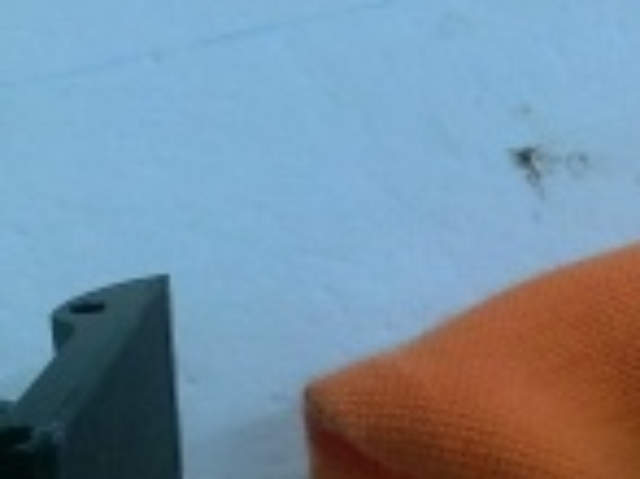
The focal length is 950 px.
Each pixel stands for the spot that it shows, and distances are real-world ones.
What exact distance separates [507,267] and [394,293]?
0.018 metres

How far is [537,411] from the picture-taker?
93mm

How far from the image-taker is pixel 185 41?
6.17 inches

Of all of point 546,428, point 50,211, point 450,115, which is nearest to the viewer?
point 546,428

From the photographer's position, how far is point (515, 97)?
6.28 inches

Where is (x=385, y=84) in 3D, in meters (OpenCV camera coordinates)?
(0.011, -0.025, 0.157)

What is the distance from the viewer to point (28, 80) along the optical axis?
14.7 cm

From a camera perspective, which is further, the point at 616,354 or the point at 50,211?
the point at 50,211

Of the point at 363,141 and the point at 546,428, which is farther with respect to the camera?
the point at 363,141

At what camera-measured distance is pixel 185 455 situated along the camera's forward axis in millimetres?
113

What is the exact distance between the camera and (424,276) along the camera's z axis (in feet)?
0.440

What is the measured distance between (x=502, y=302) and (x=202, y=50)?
0.235 feet

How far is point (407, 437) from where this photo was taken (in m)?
0.089

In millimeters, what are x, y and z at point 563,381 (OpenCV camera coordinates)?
(26, 15, 98)

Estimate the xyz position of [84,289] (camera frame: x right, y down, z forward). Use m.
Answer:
(-0.031, 0.007, 0.126)

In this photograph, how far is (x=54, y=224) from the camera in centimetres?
13.1

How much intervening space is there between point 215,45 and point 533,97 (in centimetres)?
5.3

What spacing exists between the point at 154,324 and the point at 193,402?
0.027 m

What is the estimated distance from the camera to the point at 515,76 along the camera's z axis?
16.3 centimetres

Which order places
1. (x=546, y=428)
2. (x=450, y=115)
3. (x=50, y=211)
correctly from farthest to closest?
1. (x=450, y=115)
2. (x=50, y=211)
3. (x=546, y=428)

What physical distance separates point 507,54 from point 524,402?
0.088 meters

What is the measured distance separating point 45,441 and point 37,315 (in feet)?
0.193
